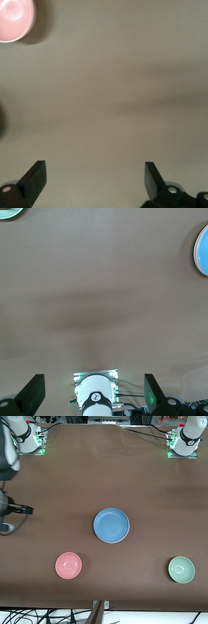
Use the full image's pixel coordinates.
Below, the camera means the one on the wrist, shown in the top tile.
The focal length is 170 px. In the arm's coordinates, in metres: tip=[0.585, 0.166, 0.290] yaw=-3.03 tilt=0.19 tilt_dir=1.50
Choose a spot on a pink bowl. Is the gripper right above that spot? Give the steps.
Pink bowl: at (1, 17)
Spot straight below the gripper: (106, 94)
Gap right in the image ~ -0.239 m
Gap up in the image ~ 0.184 m
Image right, in the arm's axes = (cos(yaw), sin(yaw)) = (cos(-3.03), sin(-3.03)) = (-0.994, -0.111)
Image up, in the arm's axes = (-sin(yaw), cos(yaw)) = (0.111, -0.994)
Move = gap right * image right + gap up * image up = -0.239 * (-0.994, -0.111) + 0.184 * (0.111, -0.994) = (0.258, -0.156) m
New position = tip + move = (0.585, 0.166) + (0.258, -0.156) = (0.843, 0.010) m
Length of the move = sqrt(0.258**2 + (-0.156)**2) = 0.301 m
Lined up (within 0.02 m)? 0.301 >= 0.02, so no
